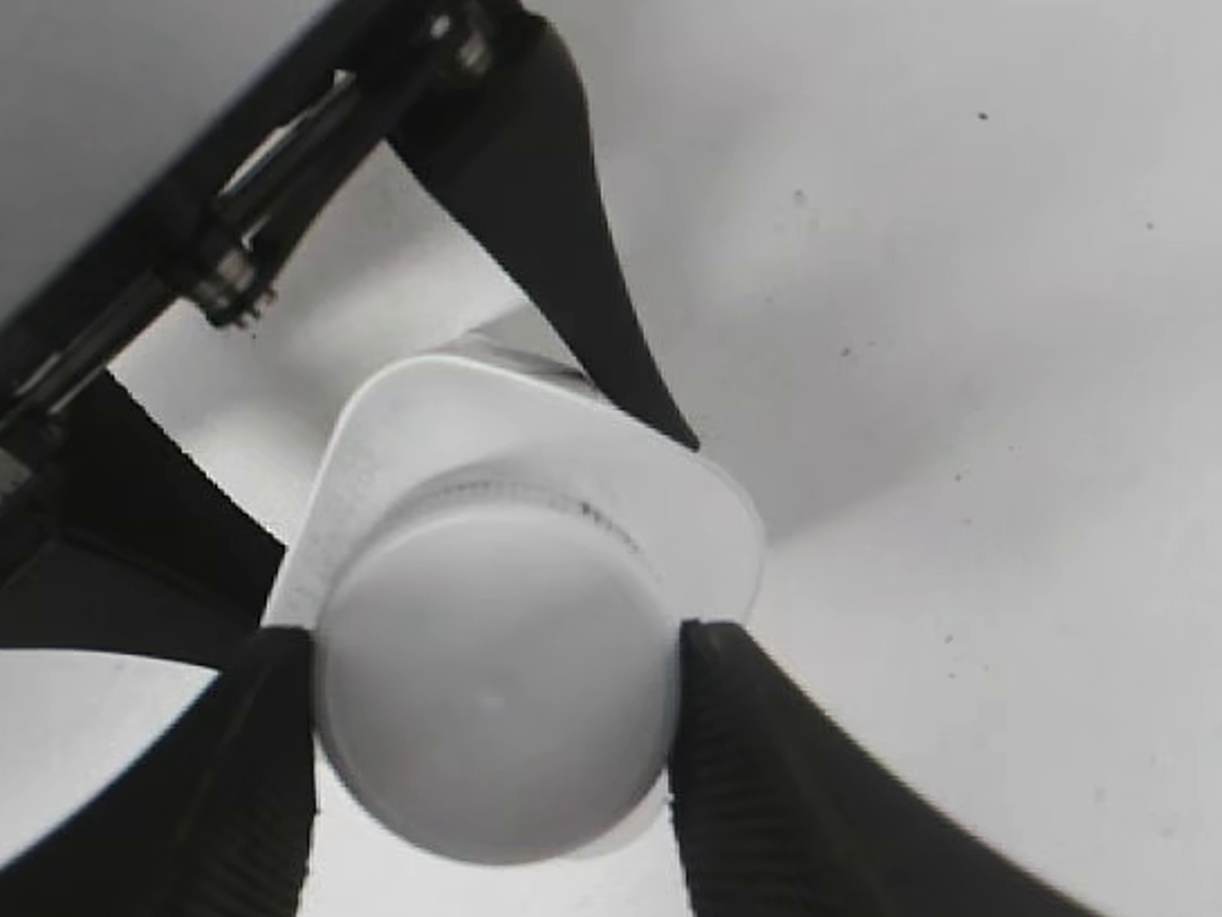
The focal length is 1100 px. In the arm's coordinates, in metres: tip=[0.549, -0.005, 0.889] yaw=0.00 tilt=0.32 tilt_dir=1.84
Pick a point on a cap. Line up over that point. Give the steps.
Cap: pixel (492, 696)
Spot straight below the gripper: (498, 707)
Error right in the picture ~ 0.000 m
Error up in the picture ~ 0.003 m
Picture right, in the arm's axes = (cos(yaw), sin(yaw)) = (cos(0.00), sin(0.00)) = (1.000, 0.000)
Picture up, in the arm's axes = (-sin(yaw), cos(yaw)) = (0.000, 1.000)
Move = error right * picture right + error up * picture up = 0.000 * (1.000, 0.000) + 0.003 * (0.000, 1.000) = (0.000, 0.003) m
New position = tip + move = (0.549, -0.005) + (0.000, 0.003) = (0.549, -0.002) m
Distance to move = sqrt(0.000**2 + 0.003**2) = 0.003 m
Lined up already (within 0.02 m)? 0.003 < 0.02, so yes
